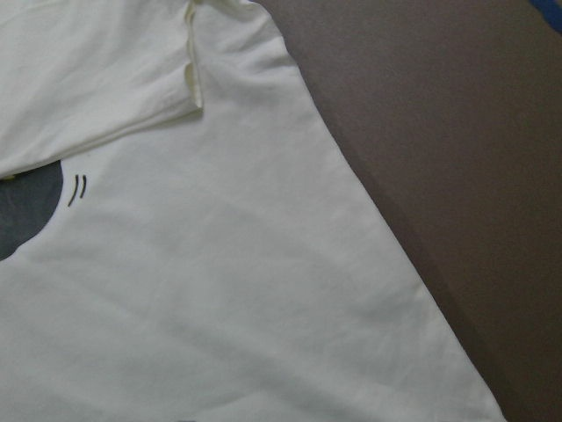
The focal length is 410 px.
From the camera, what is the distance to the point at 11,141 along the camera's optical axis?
28.2 centimetres

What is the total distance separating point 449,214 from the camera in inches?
7.97

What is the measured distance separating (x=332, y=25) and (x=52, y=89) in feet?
0.644

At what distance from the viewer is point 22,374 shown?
24.2cm

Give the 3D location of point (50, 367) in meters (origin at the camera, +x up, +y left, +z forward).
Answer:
(-0.093, 0.136, 0.238)

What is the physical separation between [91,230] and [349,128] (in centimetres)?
16.7

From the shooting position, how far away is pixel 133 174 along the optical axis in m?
0.252

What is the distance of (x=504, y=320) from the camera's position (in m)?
0.187

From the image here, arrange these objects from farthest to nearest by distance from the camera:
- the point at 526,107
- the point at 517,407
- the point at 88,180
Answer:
1. the point at 88,180
2. the point at 526,107
3. the point at 517,407

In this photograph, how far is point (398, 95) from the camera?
22.2 centimetres

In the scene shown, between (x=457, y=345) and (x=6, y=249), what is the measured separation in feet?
0.907

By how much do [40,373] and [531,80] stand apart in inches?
12.44

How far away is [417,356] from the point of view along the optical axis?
190 millimetres

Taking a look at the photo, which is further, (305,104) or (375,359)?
(305,104)

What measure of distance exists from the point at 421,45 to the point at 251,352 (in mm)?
190

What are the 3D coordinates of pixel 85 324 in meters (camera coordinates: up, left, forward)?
(-0.068, 0.115, 0.238)

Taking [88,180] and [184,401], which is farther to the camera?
[88,180]

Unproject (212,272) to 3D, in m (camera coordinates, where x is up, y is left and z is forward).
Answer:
(-0.035, 0.039, 0.226)

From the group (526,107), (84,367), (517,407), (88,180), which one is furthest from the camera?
(88,180)

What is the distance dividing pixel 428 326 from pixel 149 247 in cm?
15.8

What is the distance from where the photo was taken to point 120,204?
25.0 cm

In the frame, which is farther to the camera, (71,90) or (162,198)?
(71,90)

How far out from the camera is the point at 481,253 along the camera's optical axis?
0.195 meters
